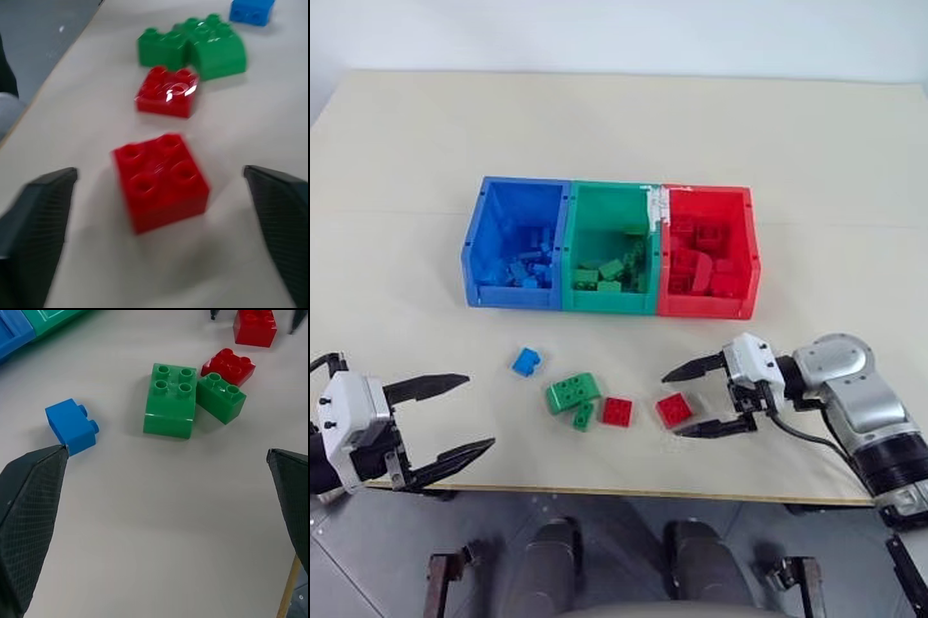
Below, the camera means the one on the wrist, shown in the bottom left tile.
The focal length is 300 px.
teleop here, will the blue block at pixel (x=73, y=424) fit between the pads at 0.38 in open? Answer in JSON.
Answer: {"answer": false}
